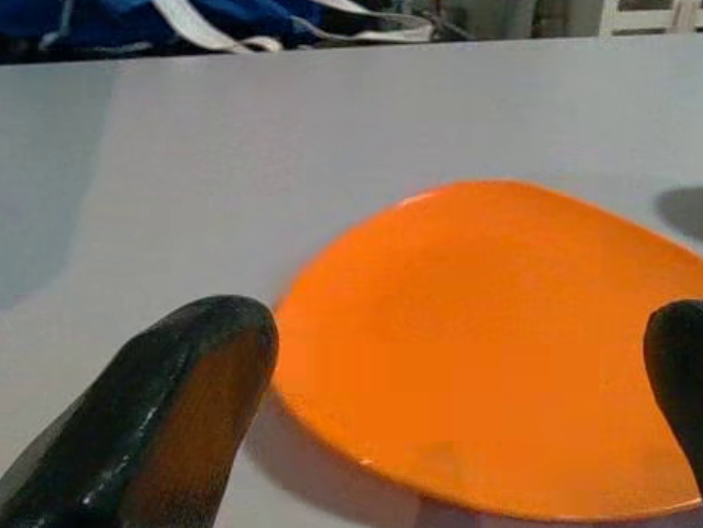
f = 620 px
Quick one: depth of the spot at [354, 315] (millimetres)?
288
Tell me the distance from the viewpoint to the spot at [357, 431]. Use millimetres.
221
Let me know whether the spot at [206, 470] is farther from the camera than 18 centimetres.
no
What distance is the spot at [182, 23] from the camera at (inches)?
29.8
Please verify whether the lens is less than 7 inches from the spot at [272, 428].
no
